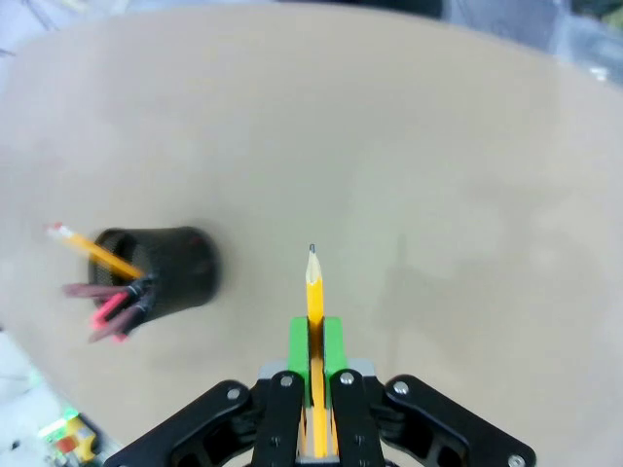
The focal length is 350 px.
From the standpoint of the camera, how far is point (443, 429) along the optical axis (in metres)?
0.08

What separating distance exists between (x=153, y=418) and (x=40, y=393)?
546 millimetres

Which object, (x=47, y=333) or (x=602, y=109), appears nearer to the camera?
(x=602, y=109)

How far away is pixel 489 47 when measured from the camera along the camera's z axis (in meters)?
0.24

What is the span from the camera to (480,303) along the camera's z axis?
0.26m

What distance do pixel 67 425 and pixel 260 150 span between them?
0.76 m

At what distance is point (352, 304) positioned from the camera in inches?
11.72

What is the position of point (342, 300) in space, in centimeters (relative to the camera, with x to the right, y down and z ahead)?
(2.6, 4.9, 30.0)

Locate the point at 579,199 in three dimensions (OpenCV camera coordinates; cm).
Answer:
(22.2, -3.6, 23.3)

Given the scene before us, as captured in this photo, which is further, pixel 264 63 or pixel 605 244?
pixel 264 63

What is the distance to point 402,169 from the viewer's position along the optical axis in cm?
27.8

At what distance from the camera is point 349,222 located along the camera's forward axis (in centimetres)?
29.4

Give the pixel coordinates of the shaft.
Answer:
[312,321]

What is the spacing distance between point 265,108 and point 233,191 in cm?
8.3

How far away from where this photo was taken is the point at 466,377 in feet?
0.89

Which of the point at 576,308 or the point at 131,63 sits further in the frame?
the point at 131,63

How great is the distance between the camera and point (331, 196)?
29.7 cm

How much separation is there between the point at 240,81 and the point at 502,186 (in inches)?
10.08
